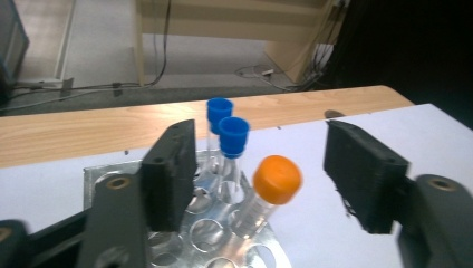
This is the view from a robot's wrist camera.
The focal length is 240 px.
Q1. Let me know the length of the blue cap @ (233, 125). Report lengths in cm. A rough figure will do.
A1. Best guess, 2 centimetres.

Q2. Say the depth of the blue cap @ (233, 125). Report lengths in cm. A rough figure will do.
A2. Its depth is about 13 centimetres.

